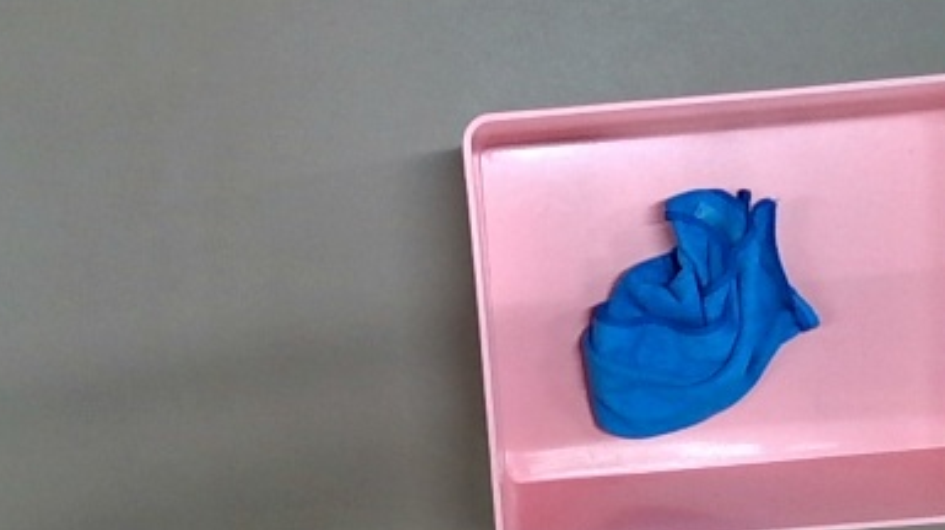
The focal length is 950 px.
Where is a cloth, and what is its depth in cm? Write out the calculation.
Pixel: (700, 320)
Edges: (591, 409), (774, 232)
Span in pixels = √((774 − 591)² + (409 − 232)²) = 255 px
Physical span ≈ 15.4 cm
Depth = focal length × physical span ÷ span in pixels = 950 × 15.4 ÷ 255 = 57.4 cm
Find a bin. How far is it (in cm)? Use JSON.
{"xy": [725, 504], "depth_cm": 56.7}
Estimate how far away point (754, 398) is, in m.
0.610
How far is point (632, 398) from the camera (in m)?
0.590
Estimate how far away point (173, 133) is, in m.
0.586
